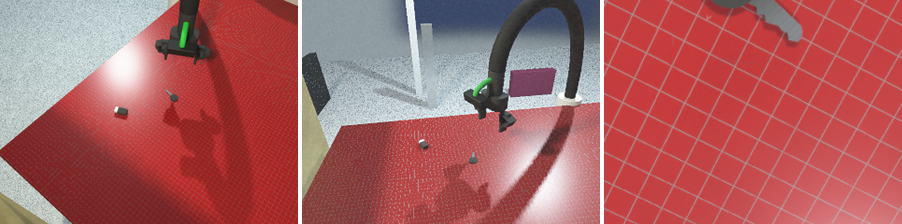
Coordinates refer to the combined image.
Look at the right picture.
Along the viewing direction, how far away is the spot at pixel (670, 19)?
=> The camera is separated from the spot at pixel (670, 19) by 175 mm.
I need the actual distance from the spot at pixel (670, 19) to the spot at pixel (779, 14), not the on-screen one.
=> The direct distance between the spot at pixel (670, 19) and the spot at pixel (779, 14) works out to 41 mm.
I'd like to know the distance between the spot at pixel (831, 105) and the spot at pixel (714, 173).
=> The real-world distance between the spot at pixel (831, 105) and the spot at pixel (714, 173) is approximately 55 mm.
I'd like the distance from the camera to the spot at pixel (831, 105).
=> The spot at pixel (831, 105) has a depth from the camera of 185 mm.
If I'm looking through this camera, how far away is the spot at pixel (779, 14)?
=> The z-distance from the camera to the spot at pixel (779, 14) is 173 mm.
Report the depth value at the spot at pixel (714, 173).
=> From the lens, the spot at pixel (714, 173) is about 190 mm away.
